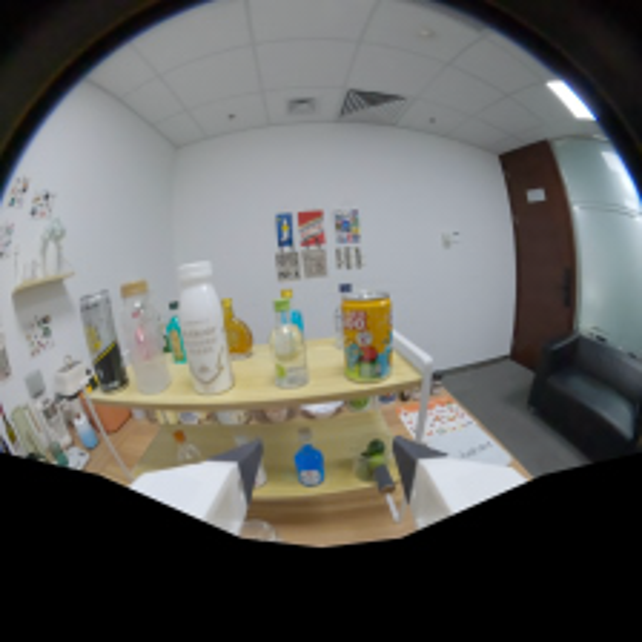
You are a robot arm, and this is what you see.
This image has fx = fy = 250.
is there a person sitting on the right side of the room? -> no, nobody's there
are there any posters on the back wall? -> yes, there are several colourful ones stuck up there.
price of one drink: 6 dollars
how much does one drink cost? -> 6 dollars
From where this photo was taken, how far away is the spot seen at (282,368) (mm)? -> 263 mm
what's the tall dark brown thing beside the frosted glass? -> a door
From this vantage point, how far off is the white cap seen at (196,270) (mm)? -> 237 mm
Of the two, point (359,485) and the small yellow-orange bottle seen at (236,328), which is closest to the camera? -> point (359,485)
